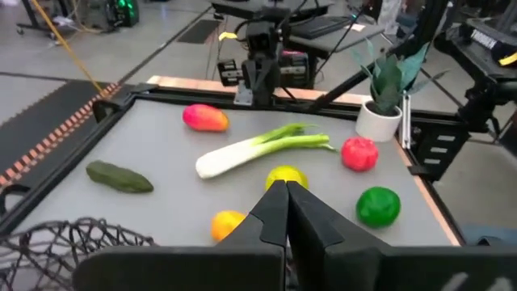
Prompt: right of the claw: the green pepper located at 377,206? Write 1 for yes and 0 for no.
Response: 1

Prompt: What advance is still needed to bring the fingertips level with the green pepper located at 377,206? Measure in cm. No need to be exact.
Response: The green pepper located at 377,206: 27 centimetres.

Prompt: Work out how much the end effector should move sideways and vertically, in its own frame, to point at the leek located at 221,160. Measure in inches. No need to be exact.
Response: It's 3 inches left and 6 inches down.

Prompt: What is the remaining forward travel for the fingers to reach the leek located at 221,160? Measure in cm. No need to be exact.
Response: 38 centimetres ahead.

